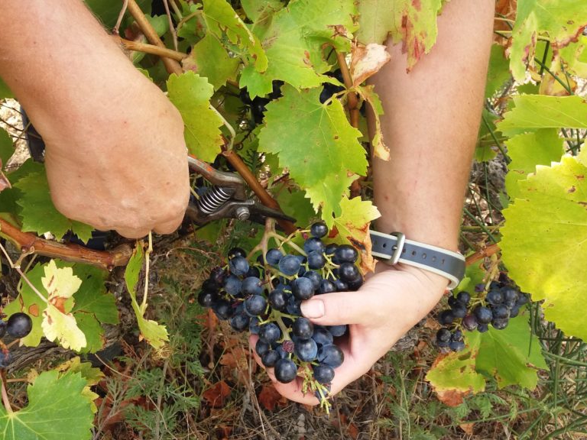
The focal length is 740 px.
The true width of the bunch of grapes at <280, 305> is 0.107 m.
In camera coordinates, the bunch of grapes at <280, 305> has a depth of 0.458 m.
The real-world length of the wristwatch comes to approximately 0.070 m.
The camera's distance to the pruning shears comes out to 0.483 m.
